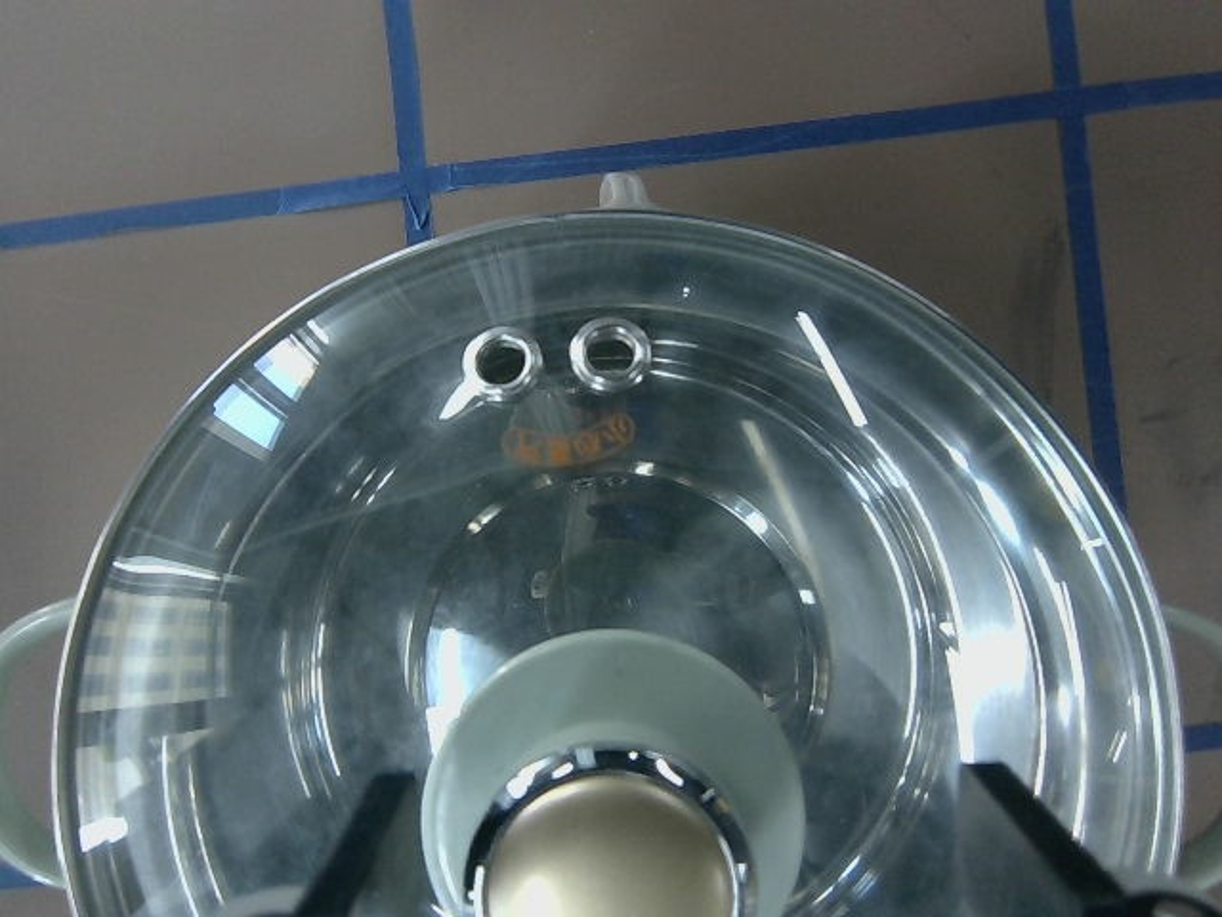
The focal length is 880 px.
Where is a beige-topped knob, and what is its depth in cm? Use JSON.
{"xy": [608, 845], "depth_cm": 12.6}
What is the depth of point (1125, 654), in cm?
17.9
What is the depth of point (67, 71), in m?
0.32
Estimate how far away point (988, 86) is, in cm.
31.9
